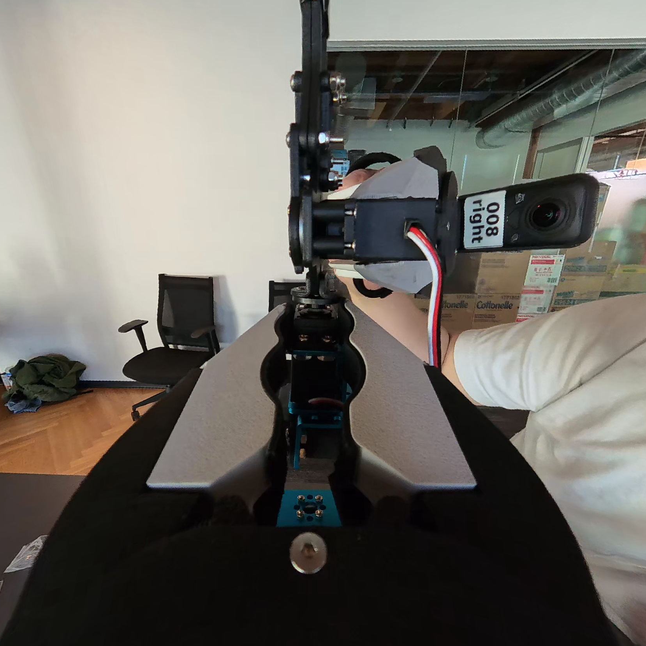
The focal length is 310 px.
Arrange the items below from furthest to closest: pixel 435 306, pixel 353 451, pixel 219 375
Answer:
pixel 435 306 > pixel 219 375 > pixel 353 451

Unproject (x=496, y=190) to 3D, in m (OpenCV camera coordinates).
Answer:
(0.125, -0.095, 0.232)

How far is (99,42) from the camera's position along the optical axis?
1939mm

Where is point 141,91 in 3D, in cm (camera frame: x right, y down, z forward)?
(-115.0, -145.6, 201.7)

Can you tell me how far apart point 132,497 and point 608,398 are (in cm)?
43.9

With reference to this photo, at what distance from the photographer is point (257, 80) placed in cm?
200.8

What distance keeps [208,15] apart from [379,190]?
258.6cm

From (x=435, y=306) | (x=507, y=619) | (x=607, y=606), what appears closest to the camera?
(x=507, y=619)

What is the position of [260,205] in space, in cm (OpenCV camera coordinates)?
(-44.3, -82.0, 223.5)

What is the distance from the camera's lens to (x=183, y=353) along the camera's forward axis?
234.0 centimetres

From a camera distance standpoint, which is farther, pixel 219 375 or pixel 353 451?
pixel 219 375

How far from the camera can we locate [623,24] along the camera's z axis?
1.927 m

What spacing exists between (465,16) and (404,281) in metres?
2.610

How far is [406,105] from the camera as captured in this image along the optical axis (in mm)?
2631

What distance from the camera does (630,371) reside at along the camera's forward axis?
1.060 feet

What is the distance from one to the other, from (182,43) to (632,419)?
2.683m

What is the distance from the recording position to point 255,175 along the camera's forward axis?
7.130 feet

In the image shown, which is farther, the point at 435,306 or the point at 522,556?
the point at 435,306

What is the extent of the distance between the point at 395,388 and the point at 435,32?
8.624 ft

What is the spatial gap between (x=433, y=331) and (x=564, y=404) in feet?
1.193

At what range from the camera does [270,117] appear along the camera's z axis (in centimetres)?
207.1

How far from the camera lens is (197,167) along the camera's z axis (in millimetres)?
2153
